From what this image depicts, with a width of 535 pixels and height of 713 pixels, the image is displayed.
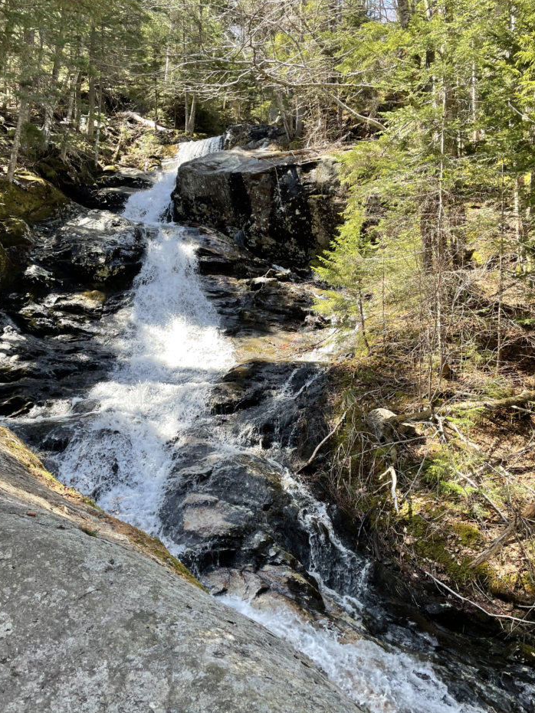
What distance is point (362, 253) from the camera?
28.7 ft

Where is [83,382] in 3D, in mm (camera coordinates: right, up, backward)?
(-4861, -694, -11010)

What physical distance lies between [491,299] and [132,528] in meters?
6.22

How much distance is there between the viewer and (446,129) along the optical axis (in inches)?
253

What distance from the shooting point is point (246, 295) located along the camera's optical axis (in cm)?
1531

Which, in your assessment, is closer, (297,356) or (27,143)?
(297,356)

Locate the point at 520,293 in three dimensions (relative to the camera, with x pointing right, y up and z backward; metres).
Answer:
(4.00, 0.99, -6.50)

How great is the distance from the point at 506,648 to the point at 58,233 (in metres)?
17.1

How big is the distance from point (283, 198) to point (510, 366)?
12344 mm

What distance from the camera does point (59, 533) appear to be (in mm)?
2733

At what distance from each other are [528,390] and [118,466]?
7673 millimetres

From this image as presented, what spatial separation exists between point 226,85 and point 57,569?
22.7ft

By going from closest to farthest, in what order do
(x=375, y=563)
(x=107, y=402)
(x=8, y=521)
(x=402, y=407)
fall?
(x=8, y=521) → (x=375, y=563) → (x=402, y=407) → (x=107, y=402)

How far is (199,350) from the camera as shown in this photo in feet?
42.5

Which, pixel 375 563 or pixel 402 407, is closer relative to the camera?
pixel 375 563

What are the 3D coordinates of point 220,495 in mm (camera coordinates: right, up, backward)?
(-849, -2522, -7442)

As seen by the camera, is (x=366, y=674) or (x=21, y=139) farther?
(x=21, y=139)

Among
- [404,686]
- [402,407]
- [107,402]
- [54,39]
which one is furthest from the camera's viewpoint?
[54,39]

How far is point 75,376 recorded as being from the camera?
36.7ft

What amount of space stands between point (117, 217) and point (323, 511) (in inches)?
587

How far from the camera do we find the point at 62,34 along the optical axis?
18.1 meters

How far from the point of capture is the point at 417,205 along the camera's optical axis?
711 centimetres

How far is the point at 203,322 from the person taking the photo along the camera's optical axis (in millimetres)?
14259
